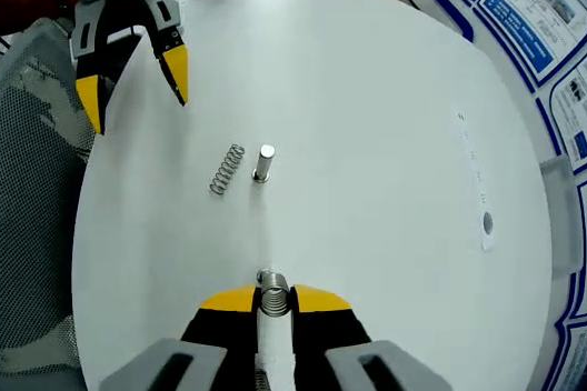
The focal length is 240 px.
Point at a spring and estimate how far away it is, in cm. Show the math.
Pixel: (234, 157)
Edge pixels: (214, 192), (240, 145)
Apparent span = sqrt((240 - 214)**2 + (192 - 145)**2) = 54 px
Actual span ~ 5.4 cm
Depth = focal length * actual span / apparent span = 240 * 5.4 / 54 = 24.0 cm
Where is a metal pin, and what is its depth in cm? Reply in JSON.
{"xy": [261, 173], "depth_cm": 21.6}
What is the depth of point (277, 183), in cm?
23.8
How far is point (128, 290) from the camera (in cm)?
17.5
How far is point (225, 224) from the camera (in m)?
0.21
